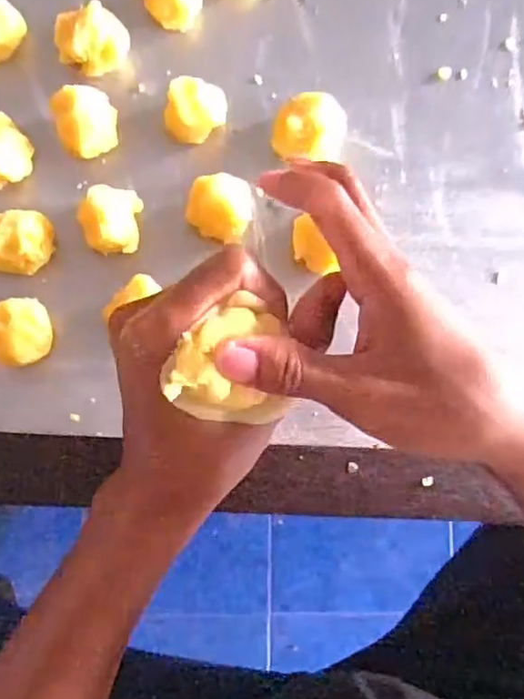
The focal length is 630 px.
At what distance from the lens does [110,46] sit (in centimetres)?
34.5

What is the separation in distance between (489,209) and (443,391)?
183mm

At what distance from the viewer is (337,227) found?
233 millimetres

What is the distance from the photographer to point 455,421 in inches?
8.71

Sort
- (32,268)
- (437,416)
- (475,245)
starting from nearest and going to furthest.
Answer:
(437,416) < (32,268) < (475,245)

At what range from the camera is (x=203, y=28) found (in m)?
0.37

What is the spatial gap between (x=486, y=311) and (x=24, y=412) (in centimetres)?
25.2

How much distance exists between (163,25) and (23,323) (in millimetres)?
188

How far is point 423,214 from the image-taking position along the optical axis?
361mm

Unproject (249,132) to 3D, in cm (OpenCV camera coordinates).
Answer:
(-0.7, -12.0, 36.2)

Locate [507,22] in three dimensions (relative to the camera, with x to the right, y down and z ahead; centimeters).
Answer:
(14.1, -18.7, 38.2)

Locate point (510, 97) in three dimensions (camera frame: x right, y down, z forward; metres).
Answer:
(0.141, -0.142, 0.373)

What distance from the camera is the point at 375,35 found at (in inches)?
14.92

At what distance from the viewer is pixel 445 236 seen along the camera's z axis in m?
0.36

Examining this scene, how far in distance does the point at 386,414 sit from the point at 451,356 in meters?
0.03

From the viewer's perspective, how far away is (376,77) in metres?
0.38

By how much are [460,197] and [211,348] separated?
208 mm

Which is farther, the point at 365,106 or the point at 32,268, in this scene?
the point at 365,106

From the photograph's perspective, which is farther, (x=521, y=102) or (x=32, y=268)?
(x=521, y=102)

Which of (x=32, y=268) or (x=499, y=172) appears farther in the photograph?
(x=499, y=172)

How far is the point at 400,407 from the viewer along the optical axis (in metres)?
0.23

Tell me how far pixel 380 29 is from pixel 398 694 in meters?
0.41

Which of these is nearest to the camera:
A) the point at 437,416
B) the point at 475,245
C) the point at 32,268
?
the point at 437,416
